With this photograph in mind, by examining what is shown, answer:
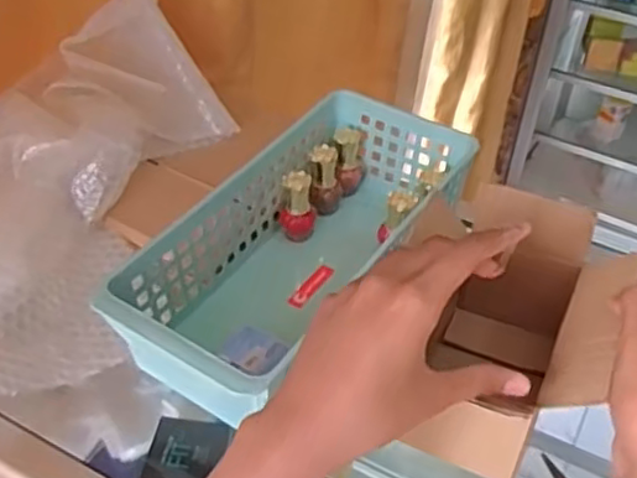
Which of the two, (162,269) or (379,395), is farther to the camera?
(162,269)

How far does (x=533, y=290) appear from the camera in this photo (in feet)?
1.685

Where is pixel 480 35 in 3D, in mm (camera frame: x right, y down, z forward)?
(286, -359, 1337)

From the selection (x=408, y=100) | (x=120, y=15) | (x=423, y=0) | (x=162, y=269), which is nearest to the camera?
(x=162, y=269)

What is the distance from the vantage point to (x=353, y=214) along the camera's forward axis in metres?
0.655

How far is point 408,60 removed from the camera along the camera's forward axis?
1.174m

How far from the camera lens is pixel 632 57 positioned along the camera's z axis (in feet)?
5.854

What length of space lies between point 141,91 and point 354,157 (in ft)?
0.636

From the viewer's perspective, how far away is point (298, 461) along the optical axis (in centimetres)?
34.7

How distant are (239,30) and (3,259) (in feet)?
1.141

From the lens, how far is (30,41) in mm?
696

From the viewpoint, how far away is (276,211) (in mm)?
615

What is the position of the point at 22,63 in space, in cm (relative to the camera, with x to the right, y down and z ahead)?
(-27.5, -16.3, 70.2)

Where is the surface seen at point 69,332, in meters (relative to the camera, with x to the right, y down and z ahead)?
(-0.182, 0.068, 0.550)

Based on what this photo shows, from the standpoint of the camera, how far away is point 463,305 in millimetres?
563

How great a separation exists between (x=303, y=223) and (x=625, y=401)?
11.89 inches

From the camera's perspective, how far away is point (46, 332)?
1.768 feet

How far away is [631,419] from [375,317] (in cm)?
14.3

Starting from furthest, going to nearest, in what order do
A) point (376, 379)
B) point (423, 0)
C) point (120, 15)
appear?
point (423, 0), point (120, 15), point (376, 379)

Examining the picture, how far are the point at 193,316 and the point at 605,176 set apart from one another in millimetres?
1696

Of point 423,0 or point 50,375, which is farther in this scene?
point 423,0

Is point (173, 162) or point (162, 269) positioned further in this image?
point (173, 162)

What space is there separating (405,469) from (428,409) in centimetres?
60.6
